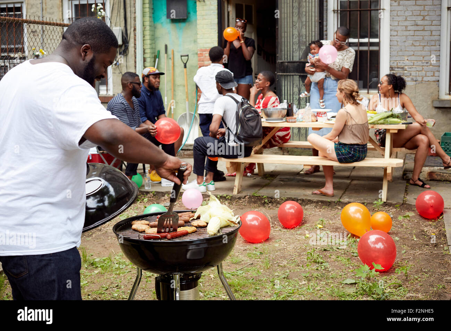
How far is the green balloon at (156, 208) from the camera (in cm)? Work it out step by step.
Opposite edges: (143, 211), (166, 209)
Physical span ≈ 26.2 cm
Apparent span = √((166 - 143)² + (211 - 209)²) = 23 px
Focal length ≈ 490 px
Distance from the camera = focal length · physical span / apparent span = 490 · 26.2 / 23 = 558.2 cm
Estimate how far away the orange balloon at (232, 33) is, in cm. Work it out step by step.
Opposite edges: (223, 34), (239, 34)
Physical span ≈ 31.3 cm
Apparent span = 239 - 223 = 16 px
Distance from the camera = focal length · physical span / apparent span = 490 · 31.3 / 16 = 958.6 cm
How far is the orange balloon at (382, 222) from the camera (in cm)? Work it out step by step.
Opposite edges: (370, 222), (392, 222)
Physical span ≈ 22.4 cm
Apparent span = 392 - 370 = 22 px
Distance from the camera = focal length · physical span / apparent span = 490 · 22.4 / 22 = 498.9 cm
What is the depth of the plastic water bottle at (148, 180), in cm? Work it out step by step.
Opposite edges: (147, 169), (147, 189)
Physical span ≈ 29.6 cm
Apparent span = 189 - 169 = 20 px
Distance from the camera = focal length · physical span / apparent span = 490 · 29.6 / 20 = 725.2 cm
